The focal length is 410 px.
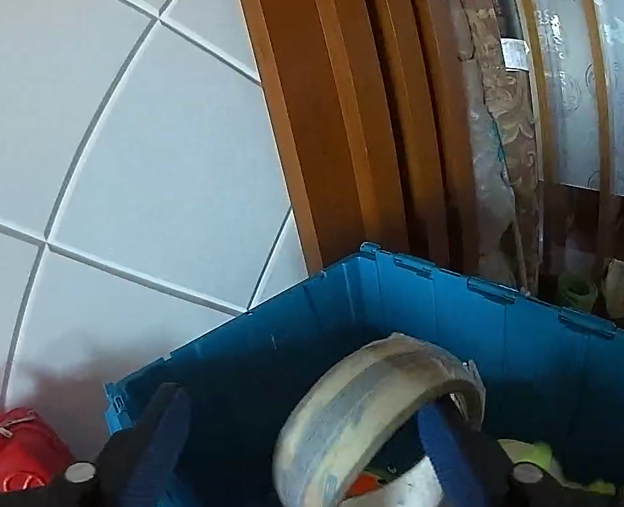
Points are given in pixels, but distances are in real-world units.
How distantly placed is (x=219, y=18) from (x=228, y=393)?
2.090 feet

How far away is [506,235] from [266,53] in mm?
828

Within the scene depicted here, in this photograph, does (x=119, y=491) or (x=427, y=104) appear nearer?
(x=119, y=491)

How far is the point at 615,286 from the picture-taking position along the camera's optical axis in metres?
1.083

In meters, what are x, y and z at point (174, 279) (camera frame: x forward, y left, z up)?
(0.698, 0.247, -0.045)

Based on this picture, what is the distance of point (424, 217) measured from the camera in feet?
2.857

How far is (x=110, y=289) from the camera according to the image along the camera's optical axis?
0.626m

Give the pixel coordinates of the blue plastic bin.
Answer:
[599, 361]

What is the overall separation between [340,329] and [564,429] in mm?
339

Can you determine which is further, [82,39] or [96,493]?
[82,39]

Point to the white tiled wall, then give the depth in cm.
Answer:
[4,137], 47.0 cm

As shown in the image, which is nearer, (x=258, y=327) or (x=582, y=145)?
(x=258, y=327)

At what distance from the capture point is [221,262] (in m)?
0.752

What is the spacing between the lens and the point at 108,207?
0.603 metres

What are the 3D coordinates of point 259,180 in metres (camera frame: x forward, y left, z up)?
(0.768, 0.100, 0.140)

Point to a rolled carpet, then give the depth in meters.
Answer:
(500,117), 0.992 meters

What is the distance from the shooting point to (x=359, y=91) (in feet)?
2.238

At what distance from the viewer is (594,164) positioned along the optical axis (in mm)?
1078

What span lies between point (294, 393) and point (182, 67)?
56.5cm

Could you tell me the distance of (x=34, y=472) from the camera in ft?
1.347
